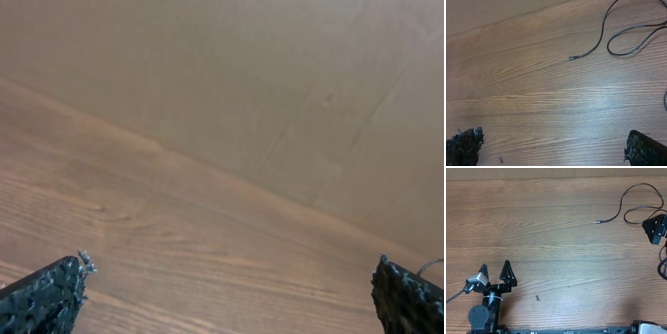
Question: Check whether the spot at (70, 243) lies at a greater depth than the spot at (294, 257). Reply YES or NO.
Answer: NO.

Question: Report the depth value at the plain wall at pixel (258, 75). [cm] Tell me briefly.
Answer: Close to 58.1 cm.

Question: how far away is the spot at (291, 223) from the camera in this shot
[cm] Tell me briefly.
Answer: Roughly 58.4 cm.

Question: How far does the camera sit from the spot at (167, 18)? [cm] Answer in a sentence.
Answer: I'd say 54.3 cm.

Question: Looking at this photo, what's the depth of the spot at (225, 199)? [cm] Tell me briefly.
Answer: About 56.1 cm from the camera.

